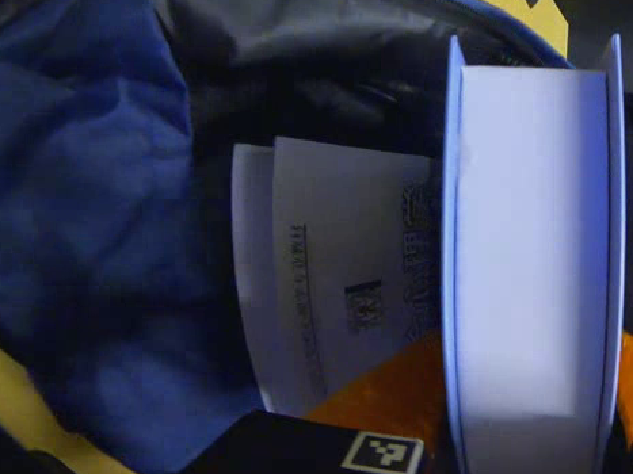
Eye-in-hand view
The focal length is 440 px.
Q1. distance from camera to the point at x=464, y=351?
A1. 0.098 m.

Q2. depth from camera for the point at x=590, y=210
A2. 0.080 m.

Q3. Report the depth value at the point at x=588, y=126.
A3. 0.078 m.

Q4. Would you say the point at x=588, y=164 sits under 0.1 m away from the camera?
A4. Yes.

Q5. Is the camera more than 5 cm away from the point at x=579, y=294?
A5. Yes.

